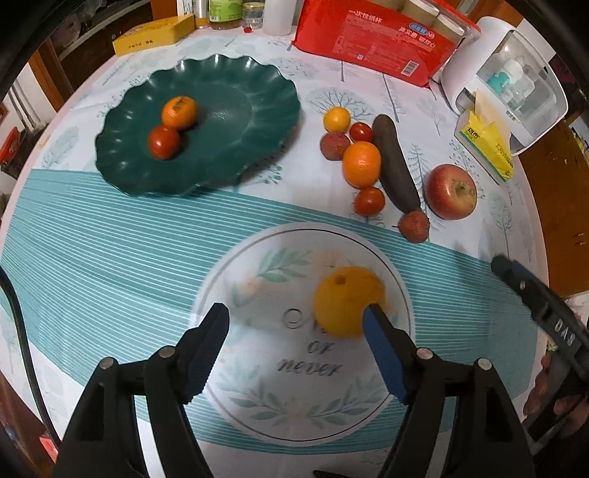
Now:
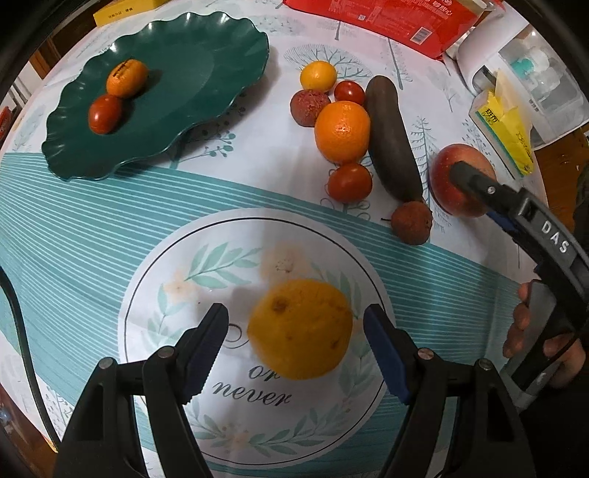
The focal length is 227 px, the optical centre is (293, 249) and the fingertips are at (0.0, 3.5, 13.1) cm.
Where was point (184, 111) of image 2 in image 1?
[240, 146]
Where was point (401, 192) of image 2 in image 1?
[405, 206]
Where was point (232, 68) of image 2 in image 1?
[270, 111]
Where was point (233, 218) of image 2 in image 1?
[289, 230]
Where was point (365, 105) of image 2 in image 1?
[374, 141]
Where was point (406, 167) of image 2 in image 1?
[408, 188]
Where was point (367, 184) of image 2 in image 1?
[382, 202]
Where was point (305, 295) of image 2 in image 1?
[346, 284]
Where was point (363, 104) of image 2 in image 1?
[372, 141]
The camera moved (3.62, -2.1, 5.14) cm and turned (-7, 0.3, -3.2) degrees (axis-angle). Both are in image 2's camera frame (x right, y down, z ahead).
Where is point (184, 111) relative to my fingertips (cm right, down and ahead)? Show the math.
In image 1: (240, 146)
Lens distortion: too large to triangulate
Depth ~ 13.7 cm
Right of the camera ~ -8.4 cm
Down from the camera ~ -10.7 cm
From the fingertips = (right, down, depth) - fingertips = (-8.4, -10.7, 13.7) - (0.0, 3.5, 13.1) = (-8.4, -14.2, 0.6) cm
Between the fingers? no
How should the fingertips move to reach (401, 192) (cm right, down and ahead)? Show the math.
In image 1: (405, 206)
Lens distortion: too large to triangulate
Depth ~ 15.1 cm
Right of the camera ~ 8.0 cm
Down from the camera ~ -4.2 cm
From the fingertips = (right, down, depth) - fingertips = (8.0, -4.2, 15.1) - (0.0, 3.5, 13.1) = (8.0, -7.7, 2.0) cm
Between the fingers? no
